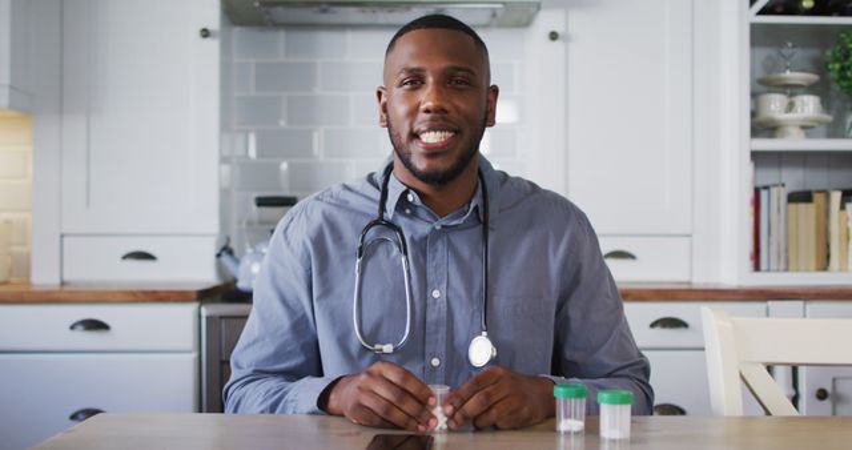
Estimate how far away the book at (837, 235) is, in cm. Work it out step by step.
Edges: (838, 189), (838, 271)
True size ≈ 26.2 cm
Size in the image = 271 − 189 = 82 px
Focal length ≈ 850 px
Depth = focal length × true size / size in the image = 850 × 26.2 / 82 = 271.6 cm
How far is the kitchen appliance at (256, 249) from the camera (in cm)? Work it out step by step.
Edges: (289, 195), (240, 291)
True size ≈ 36.5 cm
Size in the image = √((289 − 240)² + (291 − 195)²) = 108 px
Depth = focal length × true size / size in the image = 850 × 36.5 / 108 = 287.3 cm
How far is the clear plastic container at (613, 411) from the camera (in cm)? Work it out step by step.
Edges: (615, 389), (615, 440)
True size ≈ 6.1 cm
Size in the image = 440 − 389 = 51 px
Depth = focal length × true size / size in the image = 850 × 6.1 / 51 = 101.7 cm
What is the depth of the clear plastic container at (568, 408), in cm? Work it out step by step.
Edges: (570, 382), (570, 433)
True size ≈ 6.3 cm
Size in the image = 433 − 382 = 51 px
Depth = focal length × true size / size in the image = 850 × 6.3 / 51 = 105.0 cm
